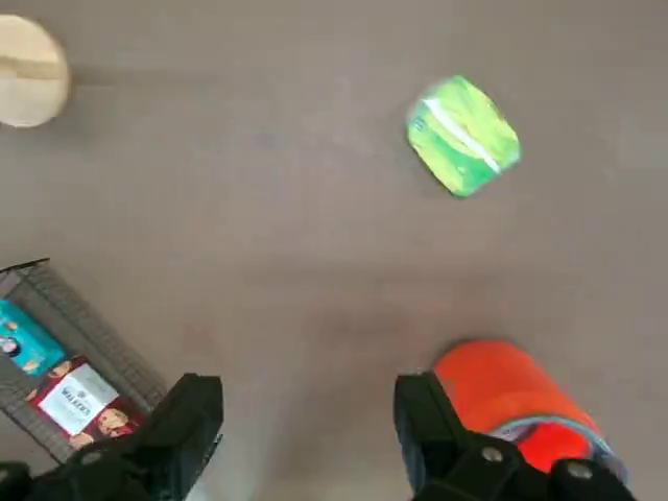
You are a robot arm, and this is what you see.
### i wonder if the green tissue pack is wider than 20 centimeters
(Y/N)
N

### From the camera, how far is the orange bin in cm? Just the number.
43.8

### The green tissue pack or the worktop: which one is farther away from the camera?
worktop

